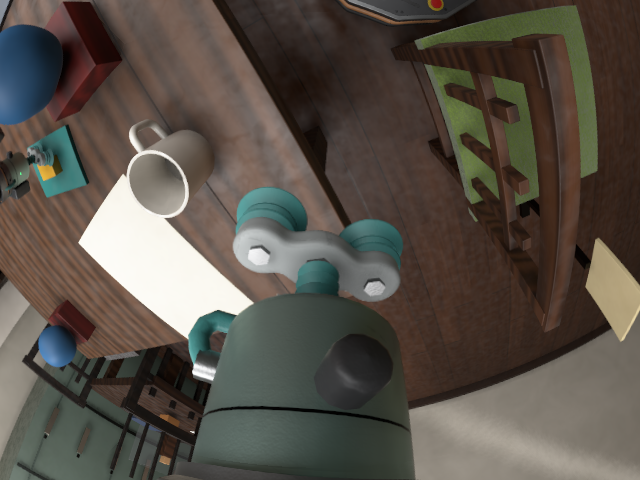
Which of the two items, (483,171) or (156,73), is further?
(483,171)

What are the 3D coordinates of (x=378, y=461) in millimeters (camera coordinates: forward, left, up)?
(39, -10, -38)

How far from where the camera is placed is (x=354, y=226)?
0.423ft

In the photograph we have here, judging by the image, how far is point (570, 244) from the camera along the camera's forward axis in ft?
0.910

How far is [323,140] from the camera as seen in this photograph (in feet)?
3.387

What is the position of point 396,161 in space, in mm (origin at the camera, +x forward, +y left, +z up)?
(1138, -316, 324)

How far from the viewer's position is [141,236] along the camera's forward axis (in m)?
0.464

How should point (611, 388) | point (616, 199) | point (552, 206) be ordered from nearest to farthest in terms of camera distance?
point (552, 206), point (616, 199), point (611, 388)

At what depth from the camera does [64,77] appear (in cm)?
24.0

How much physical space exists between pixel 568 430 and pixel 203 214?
3.015 metres

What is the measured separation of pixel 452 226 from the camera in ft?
4.279

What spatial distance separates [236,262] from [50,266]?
1.964ft

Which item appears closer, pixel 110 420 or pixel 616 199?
pixel 616 199

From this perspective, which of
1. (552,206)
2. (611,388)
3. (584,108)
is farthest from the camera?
(611,388)

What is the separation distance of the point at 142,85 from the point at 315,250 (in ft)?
1.276

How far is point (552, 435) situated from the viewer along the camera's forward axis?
1.493 m

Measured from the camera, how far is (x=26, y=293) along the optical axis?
0.659 metres

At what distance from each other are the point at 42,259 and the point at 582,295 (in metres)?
3.027

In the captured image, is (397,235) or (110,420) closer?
(397,235)

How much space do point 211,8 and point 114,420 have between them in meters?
2.594

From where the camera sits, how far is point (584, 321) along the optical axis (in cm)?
177.7

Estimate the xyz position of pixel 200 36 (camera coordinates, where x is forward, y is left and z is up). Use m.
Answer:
(0.279, 0.150, 0.255)

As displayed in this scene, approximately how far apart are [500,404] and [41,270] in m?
3.201
